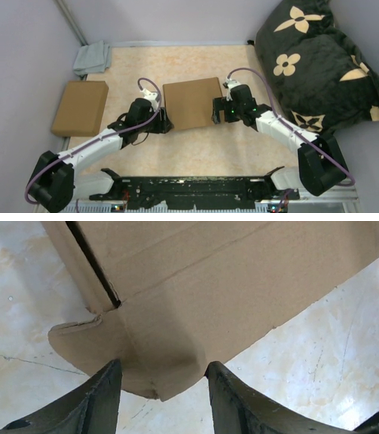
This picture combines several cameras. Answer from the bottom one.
Q1. How far away along the pointing direction is the dark slit at (73, 229) from the gripper fingertips? A rough figure will do.
A1. 3cm

Q2. How far must the arm move sideways so the gripper is aligned with the dark slit at (73, 229)? A rough figure will do.
A2. left 4cm

